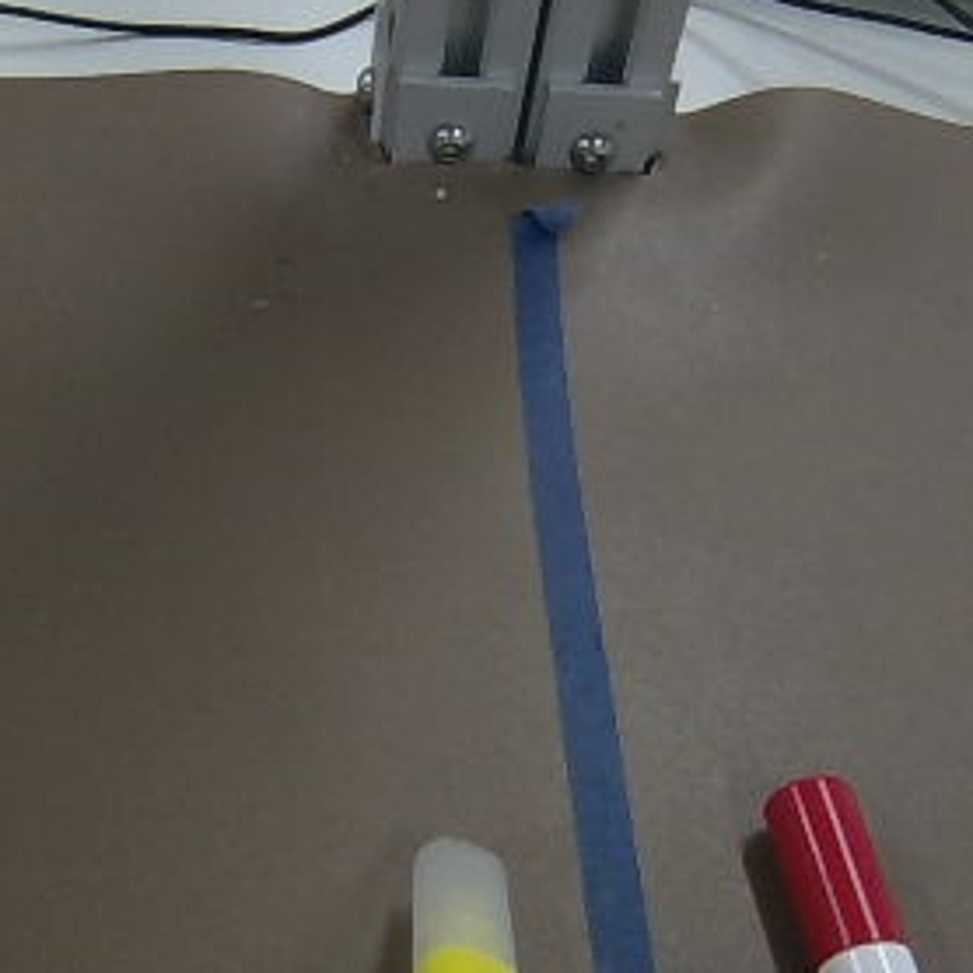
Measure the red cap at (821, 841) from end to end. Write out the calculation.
True size ~ 2.9 cm
Opposite edges: (802, 782), (856, 945)
Size in pixels = sqrt((856 - 802)**2 + (945 - 782)**2) = 172 px
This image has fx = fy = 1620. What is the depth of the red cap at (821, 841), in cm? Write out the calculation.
Depth = focal length * true size / size in pixels = 1620 * 2.9 / 172 = 27.3 cm
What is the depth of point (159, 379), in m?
0.334
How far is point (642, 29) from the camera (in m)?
0.350
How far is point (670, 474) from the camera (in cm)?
33.0
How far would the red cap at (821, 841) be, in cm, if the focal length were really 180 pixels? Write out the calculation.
Depth = focal length * true size / size in pixels = 180 * 2.9 / 172 = 3.0 cm
